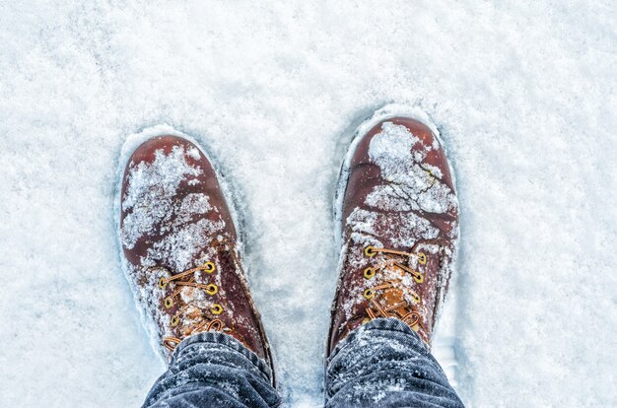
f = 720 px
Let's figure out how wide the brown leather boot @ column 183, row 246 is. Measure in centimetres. 11.2 centimeters
